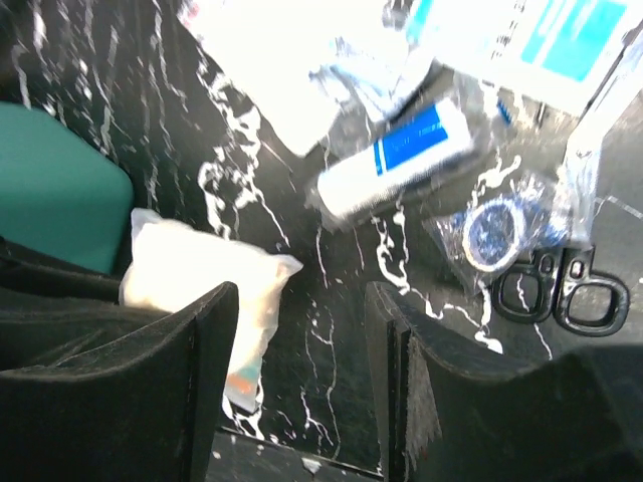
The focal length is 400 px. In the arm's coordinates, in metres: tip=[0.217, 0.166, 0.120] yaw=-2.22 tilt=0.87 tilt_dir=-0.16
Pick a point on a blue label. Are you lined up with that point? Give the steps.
Blue label: pixel (568, 40)
Going straight down, the gripper lands at: (387, 252)
Error right in the picture ≈ 0.086 m
Error up in the picture ≈ 0.109 m
Picture right, in the arm's axes = (cos(yaw), sin(yaw)) = (cos(-2.22), sin(-2.22)) = (-0.605, -0.797)
Picture up, in the arm's axes = (-sin(yaw), cos(yaw)) = (0.797, -0.605)
Move = error right × picture right + error up × picture up = 0.086 × (-0.605, -0.797) + 0.109 × (0.797, -0.605) = (0.035, -0.134) m
Goal = tip + move = (0.217, 0.166) + (0.035, -0.134) = (0.252, 0.032) m
Length of the move = √(0.035² + (-0.134)²) = 0.138 m
Lined up (within 0.02 m)? 0.138 ≥ 0.02, so no
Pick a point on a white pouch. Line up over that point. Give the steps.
White pouch: pixel (179, 261)
Going straight down, the gripper lands at: (387, 252)
Error right in the picture ≈ -0.072 m
Error up in the picture ≈ 0.003 m
Picture right, in the arm's axes = (cos(yaw), sin(yaw)) = (cos(-2.22), sin(-2.22)) = (-0.605, -0.797)
Picture up, in the arm's axes = (-sin(yaw), cos(yaw)) = (0.797, -0.605)
Move = error right × picture right + error up × picture up = -0.072 × (-0.605, -0.797) + 0.003 × (0.797, -0.605) = (0.046, 0.056) m
Goal = tip + move = (0.217, 0.166) + (0.046, 0.056) = (0.263, 0.222) m
Length of the move = √(0.046² + 0.056²) = 0.072 m
Lined up to begin with (within 0.02 m)? 0.072 ≥ 0.02, so no
